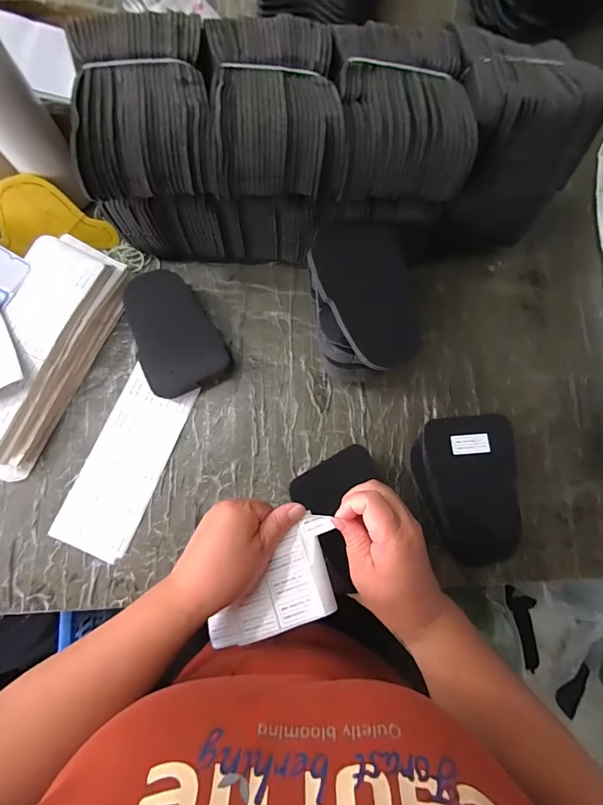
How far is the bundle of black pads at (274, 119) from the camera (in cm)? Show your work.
Opposite edges: (278, 16), (277, 196)
Actual span ≈ 17.0 cm
Span in the image = √((278 − 277)² + (196 − 16)²) = 180 px
Focal length ≈ 390 px
Distance from the camera = focal length × actual span ÷ span in the image = 390 × 17.0 ÷ 180 = 36.8 cm
